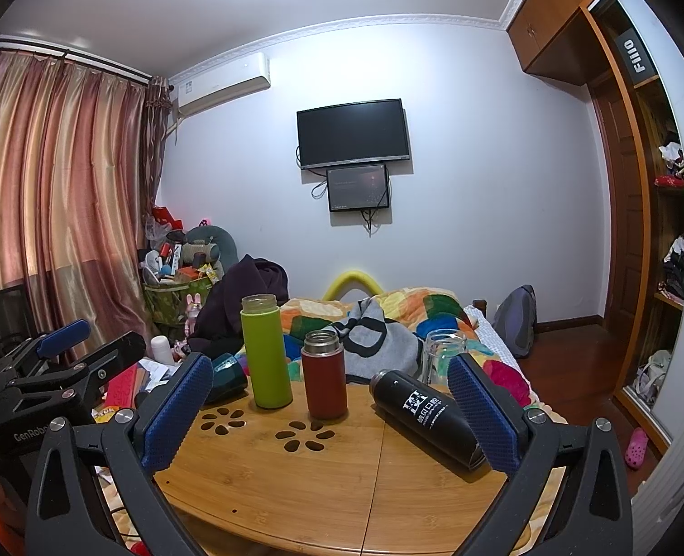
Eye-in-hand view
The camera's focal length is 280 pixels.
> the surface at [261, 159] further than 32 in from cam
yes
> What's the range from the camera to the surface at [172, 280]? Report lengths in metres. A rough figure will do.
1.71 m
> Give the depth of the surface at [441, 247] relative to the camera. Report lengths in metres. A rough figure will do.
1.83 m
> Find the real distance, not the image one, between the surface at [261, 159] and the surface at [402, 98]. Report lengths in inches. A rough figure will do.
44 in
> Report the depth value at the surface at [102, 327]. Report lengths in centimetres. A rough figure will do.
133 cm
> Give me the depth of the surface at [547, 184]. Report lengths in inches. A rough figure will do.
62 in
